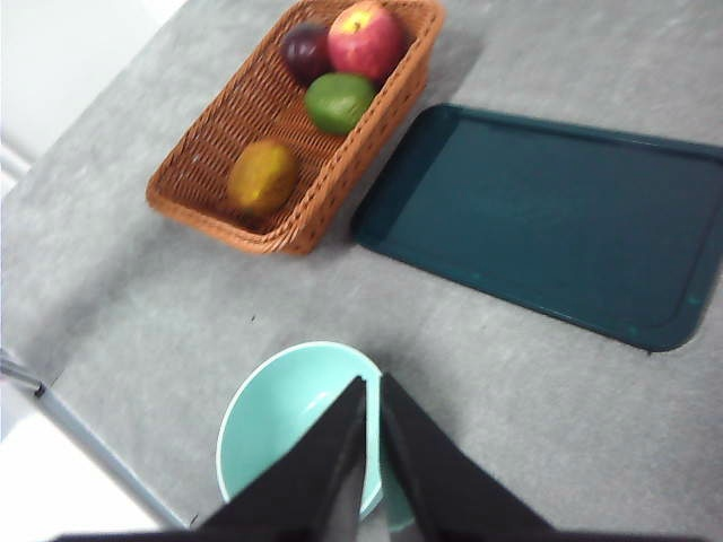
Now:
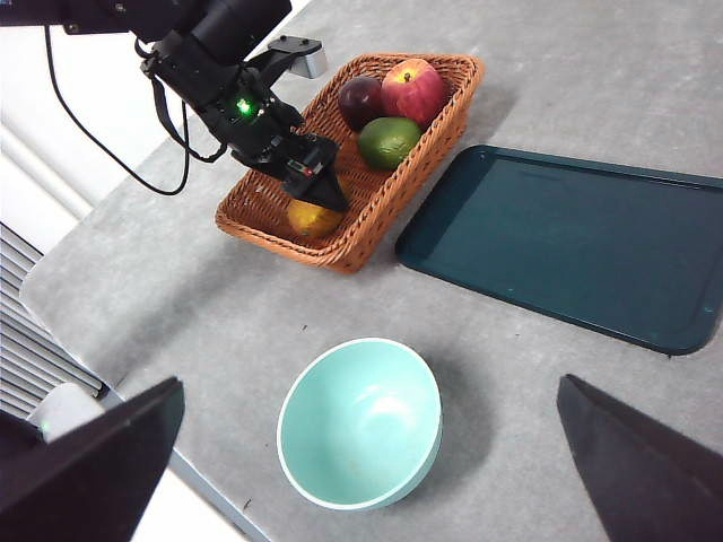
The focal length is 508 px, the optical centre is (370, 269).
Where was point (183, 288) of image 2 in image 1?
[119, 272]
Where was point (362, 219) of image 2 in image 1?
[309, 199]
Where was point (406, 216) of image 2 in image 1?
[362, 187]
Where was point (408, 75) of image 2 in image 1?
[358, 23]
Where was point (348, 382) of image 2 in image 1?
[299, 385]
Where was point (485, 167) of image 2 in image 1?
[448, 130]
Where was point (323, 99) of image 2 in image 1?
[265, 51]
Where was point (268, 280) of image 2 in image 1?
[212, 263]
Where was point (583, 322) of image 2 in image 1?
[555, 313]
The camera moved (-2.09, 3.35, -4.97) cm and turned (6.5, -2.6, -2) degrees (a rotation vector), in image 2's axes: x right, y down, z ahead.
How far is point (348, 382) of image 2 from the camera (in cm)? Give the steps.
In image 1: (299, 385)
Lens distortion: small
Without the rotation = (299, 385) rotated by (-6.5, 2.6, 2) degrees = (315, 444)
Disparity in y = 444 - 382 = 62 px
Pixels from centre = 444 - 269 = 175 px
Depth = (focal length * move down - pixels from centre * move ahead) / disparity = (508 * 3.35 - 175 * (-4.97)) / 62 = (1701.8 - (-869.75)) / 62 = 2571.55 / 62 = 41.5 cm
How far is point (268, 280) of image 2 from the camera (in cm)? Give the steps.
In image 1: (212, 263)
Lens distortion: small
Without the rotation = (212, 263) rotated by (-6.5, 2.6, 2) degrees = (236, 315)
Disparity in y = 315 - 280 = 35 px
Pixels from centre = 315 - 269 = 46 px
Depth = (focal length * move down - pixels from centre * move ahead) / disparity = (508 * 3.35 - 46 * (-4.97)) / 35 = (1701.8 - (-228.62)) / 35 = 1930.42 / 35 = 55.2 cm
